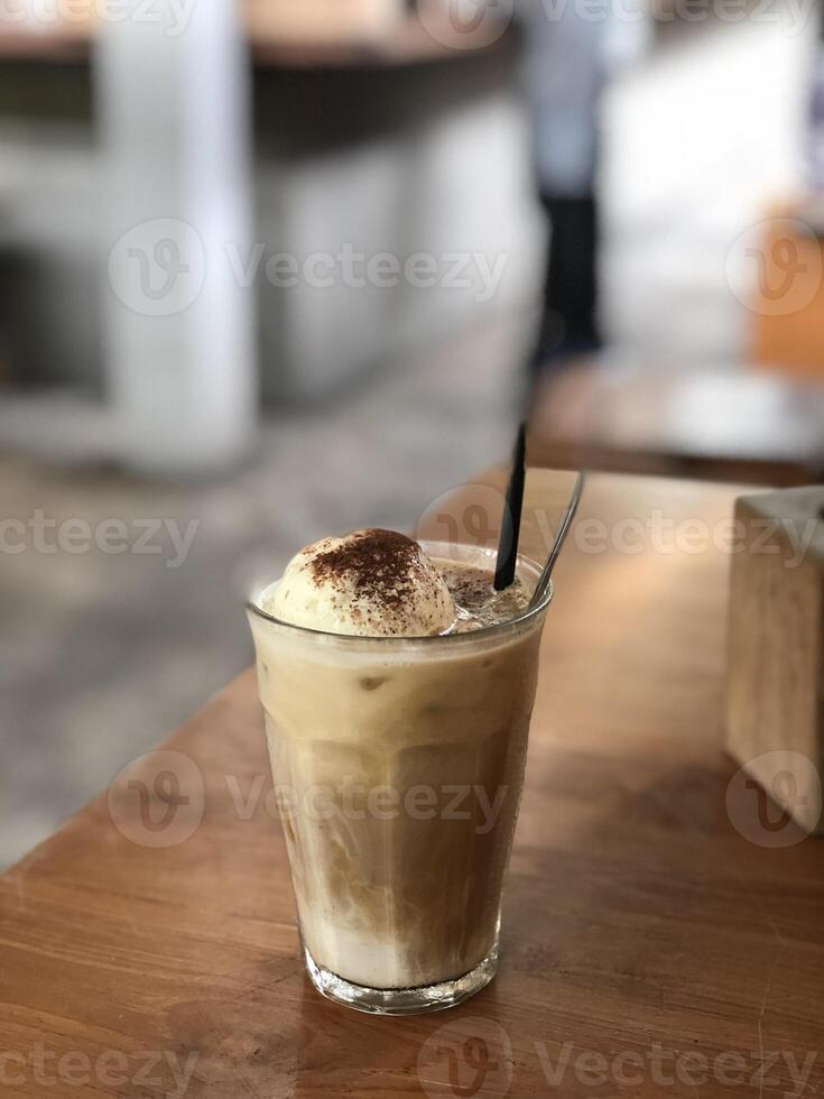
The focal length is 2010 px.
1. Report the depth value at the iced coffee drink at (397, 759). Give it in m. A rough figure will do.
approx. 0.58 m
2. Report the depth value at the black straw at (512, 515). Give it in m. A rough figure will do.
approx. 0.60 m
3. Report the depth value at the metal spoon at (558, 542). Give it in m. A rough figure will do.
approx. 0.60 m
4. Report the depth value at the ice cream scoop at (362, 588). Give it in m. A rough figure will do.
approx. 0.58 m
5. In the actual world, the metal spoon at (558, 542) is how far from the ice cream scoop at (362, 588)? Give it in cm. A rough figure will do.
approx. 6 cm
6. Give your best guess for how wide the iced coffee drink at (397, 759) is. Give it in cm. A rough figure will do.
approx. 7 cm
